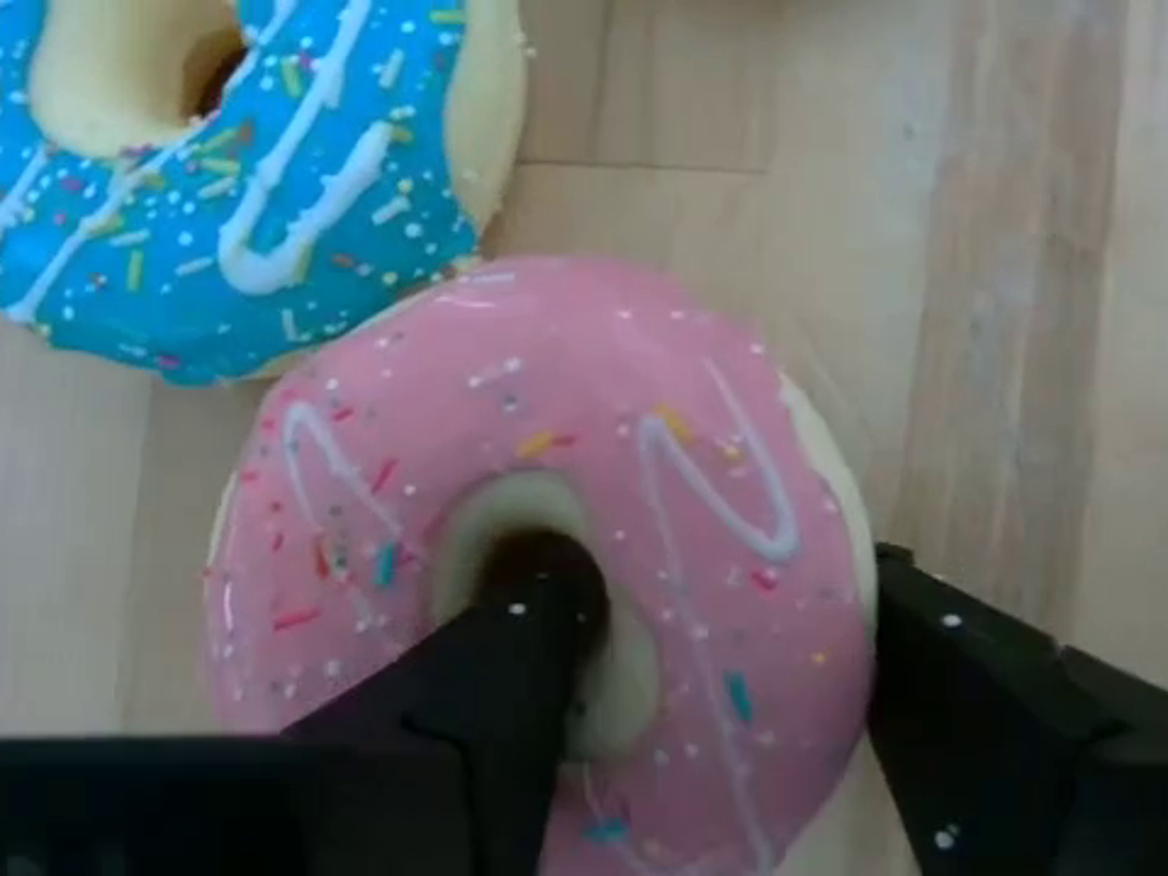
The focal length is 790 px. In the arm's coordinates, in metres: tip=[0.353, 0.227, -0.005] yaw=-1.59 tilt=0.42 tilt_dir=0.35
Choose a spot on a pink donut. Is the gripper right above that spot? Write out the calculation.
Pink donut: at (558, 548)
Spot straight below the gripper: (710, 575)
Error right in the picture ≈ -0.015 m
Error up in the picture ≈ 0.006 m
Picture right, in the arm's axes = (cos(yaw), sin(yaw)) = (cos(-1.59), sin(-1.59)) = (-0.019, -1.000)
Picture up, in the arm's axes = (-sin(yaw), cos(yaw)) = (1.000, -0.019)
Move = error right × picture right + error up × picture up = -0.015 × (-0.019, -1.000) + 0.006 × (1.000, -0.019) = (0.006, 0.015) m
New position = tip + move = (0.353, 0.227) + (0.006, 0.015) = (0.359, 0.242) m
Distance to move = √(0.006² + 0.015²) = 0.016 m
Lined up (within 0.02 m)? 0.016 < 0.02, so yes
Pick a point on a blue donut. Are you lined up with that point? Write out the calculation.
Blue donut: at (217, 169)
Spot straight below the gripper: (710, 575)
Error right in the picture ≈ -0.055 m
Error up in the picture ≈ 0.049 m
Picture right, in the arm's axes = (cos(yaw), sin(yaw)) = (cos(-1.59), sin(-1.59)) = (-0.019, -1.000)
Picture up, in the arm's axes = (-sin(yaw), cos(yaw)) = (1.000, -0.019)
Move = error right × picture right + error up × picture up = -0.055 × (-0.019, -1.000) + 0.049 × (1.000, -0.019) = (0.050, 0.054) m
New position = tip + move = (0.353, 0.227) + (0.050, 0.054) = (0.403, 0.281) m
Distance to move = √(0.050² + 0.054²) = 0.074 m
Lined up (within 0.02 m)? 0.074 ≥ 0.02, so no
